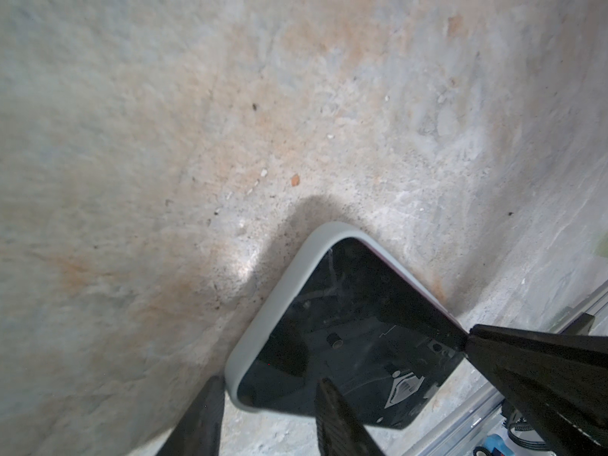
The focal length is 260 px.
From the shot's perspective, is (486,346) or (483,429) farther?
(483,429)

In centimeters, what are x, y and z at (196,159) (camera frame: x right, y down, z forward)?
(-3.0, -1.8, 6.8)

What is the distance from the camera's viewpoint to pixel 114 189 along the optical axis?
58mm

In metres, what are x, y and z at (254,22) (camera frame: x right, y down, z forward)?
(-0.014, -0.051, 0.069)

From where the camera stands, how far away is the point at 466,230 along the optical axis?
16.3 centimetres

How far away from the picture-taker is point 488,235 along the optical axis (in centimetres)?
18.0

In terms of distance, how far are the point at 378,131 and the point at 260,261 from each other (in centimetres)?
6.5

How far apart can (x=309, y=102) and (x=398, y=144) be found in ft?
0.153

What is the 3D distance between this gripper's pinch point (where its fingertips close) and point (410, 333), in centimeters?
7.9

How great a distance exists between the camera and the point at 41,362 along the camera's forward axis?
56 mm

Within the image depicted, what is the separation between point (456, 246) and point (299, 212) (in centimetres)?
11.4

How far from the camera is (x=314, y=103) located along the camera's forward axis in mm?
85

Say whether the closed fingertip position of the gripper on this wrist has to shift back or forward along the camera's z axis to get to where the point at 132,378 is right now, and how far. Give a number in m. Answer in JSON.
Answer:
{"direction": "back", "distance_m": 0.019}

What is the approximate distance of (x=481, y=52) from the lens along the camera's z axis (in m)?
0.127

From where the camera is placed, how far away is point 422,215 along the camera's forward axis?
0.135 metres

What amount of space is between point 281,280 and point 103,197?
0.058m

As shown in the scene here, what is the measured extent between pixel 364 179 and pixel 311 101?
0.119 ft

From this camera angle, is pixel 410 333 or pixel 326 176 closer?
pixel 326 176

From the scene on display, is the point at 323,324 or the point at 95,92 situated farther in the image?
the point at 323,324

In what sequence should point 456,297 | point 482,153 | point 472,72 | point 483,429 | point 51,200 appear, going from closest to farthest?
1. point 51,200
2. point 472,72
3. point 482,153
4. point 456,297
5. point 483,429

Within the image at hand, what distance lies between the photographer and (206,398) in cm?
7.3

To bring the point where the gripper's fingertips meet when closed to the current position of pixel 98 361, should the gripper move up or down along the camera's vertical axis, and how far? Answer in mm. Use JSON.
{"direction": "up", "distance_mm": 20}

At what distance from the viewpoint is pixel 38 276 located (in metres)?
0.053

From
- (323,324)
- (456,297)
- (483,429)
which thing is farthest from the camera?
(483,429)

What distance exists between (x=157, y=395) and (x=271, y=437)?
0.063 meters

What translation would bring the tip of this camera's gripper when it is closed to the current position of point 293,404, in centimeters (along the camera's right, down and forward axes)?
(0.9, 1.3, 1.3)

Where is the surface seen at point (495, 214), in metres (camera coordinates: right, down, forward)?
(0.118, -0.007, 0.177)
